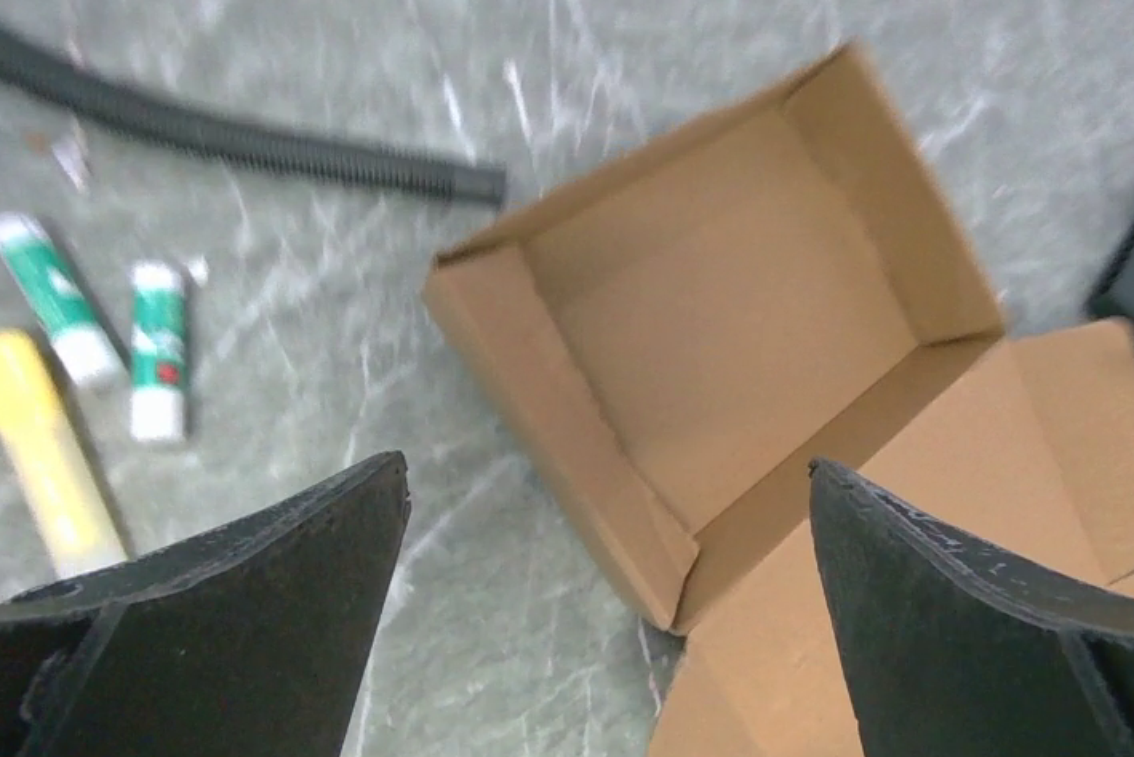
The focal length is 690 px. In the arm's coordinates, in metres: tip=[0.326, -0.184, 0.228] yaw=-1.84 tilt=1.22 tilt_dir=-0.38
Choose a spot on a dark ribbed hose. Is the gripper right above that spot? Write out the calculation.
Dark ribbed hose: at (135, 112)
Going straight down, the gripper lands at: (499, 550)
Error right in the image: about -0.193 m
Error up in the image: about 0.198 m
Image right, in the arm's axes = (cos(yaw), sin(yaw)) = (cos(-1.84), sin(-1.84)) = (-0.266, -0.964)
Image up, in the arm's axes = (-sin(yaw), cos(yaw)) = (0.964, -0.266)
Move = error right * image right + error up * image up = -0.193 * (-0.266, -0.964) + 0.198 * (0.964, -0.266) = (0.242, 0.133) m
Target = tip + move = (0.326, -0.184) + (0.242, 0.133) = (0.568, -0.051) m
Length of the move = sqrt(0.242^2 + 0.133^2) = 0.276 m
Lined up (within 0.02 m)? 0.276 >= 0.02, so no
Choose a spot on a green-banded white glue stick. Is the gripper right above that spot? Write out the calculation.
Green-banded white glue stick: at (87, 356)
Going straight down, the gripper lands at: (499, 550)
Error right in the image: about -0.188 m
Error up in the image: about 0.075 m
Image right, in the arm's axes = (cos(yaw), sin(yaw)) = (cos(-1.84), sin(-1.84)) = (-0.266, -0.964)
Image up, in the arm's axes = (-sin(yaw), cos(yaw)) = (0.964, -0.266)
Move = error right * image right + error up * image up = -0.188 * (-0.266, -0.964) + 0.075 * (0.964, -0.266) = (0.122, 0.161) m
Target = tip + move = (0.326, -0.184) + (0.122, 0.161) = (0.448, -0.023) m
Length of the move = sqrt(0.122^2 + 0.161^2) = 0.202 m
Lined up (within 0.02 m)? 0.202 >= 0.02, so no
